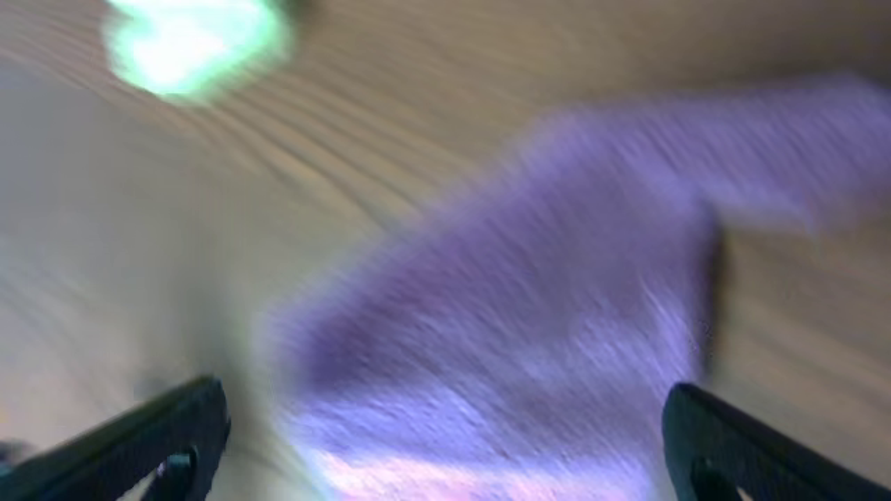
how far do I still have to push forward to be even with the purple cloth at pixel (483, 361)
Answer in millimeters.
It's 116 mm.

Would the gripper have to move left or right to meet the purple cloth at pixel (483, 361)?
Right.

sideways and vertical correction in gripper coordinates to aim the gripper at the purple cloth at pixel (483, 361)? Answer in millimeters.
Go 21 mm to the right and 78 mm down.

